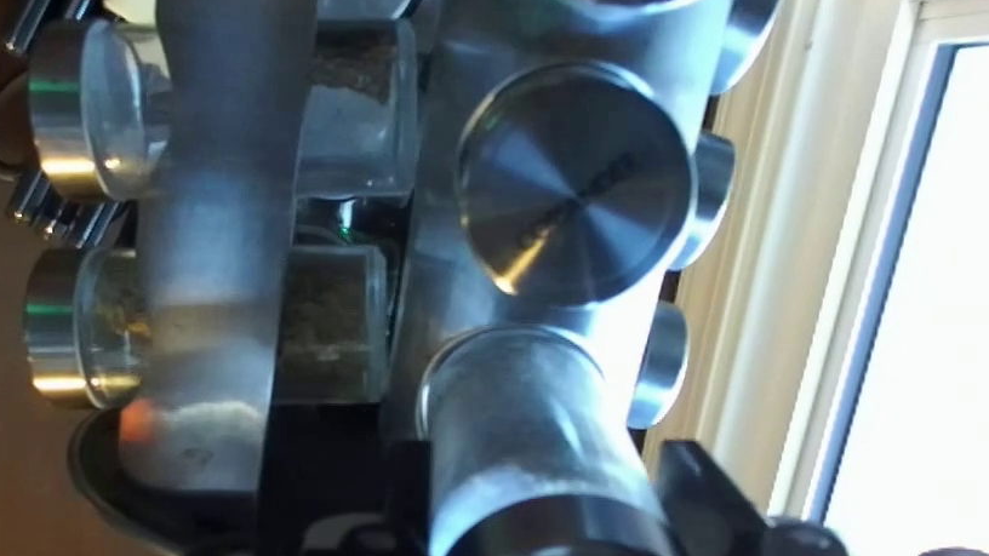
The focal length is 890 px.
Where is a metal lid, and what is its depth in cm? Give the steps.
Pixel: (572, 166)
Edges: (468, 236), (678, 131)
Apparent span = √((678 − 468)² + (236 − 131)²) = 235 px
Physical span ≈ 4.6 cm
Depth = focal length × physical span ÷ apparent span = 890 × 4.6 ÷ 235 = 17.4 cm
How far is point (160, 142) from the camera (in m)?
0.231
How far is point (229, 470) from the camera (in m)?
0.234
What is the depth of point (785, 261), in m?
0.616
